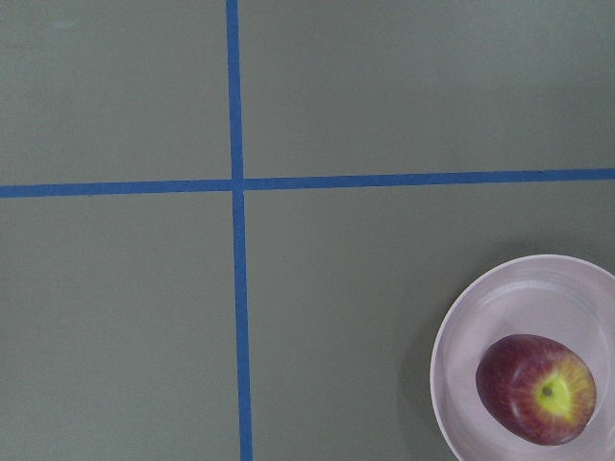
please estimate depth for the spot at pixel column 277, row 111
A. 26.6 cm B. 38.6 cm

B.

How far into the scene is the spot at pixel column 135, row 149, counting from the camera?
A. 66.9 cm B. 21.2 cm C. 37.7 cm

C.

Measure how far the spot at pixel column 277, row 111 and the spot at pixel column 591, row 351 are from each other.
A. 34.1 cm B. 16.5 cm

A.

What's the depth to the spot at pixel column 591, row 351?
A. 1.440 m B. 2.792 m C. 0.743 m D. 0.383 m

D.

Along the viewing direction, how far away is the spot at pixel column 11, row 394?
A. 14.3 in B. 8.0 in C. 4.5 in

A.

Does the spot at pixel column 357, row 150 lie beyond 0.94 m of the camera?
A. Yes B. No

B.

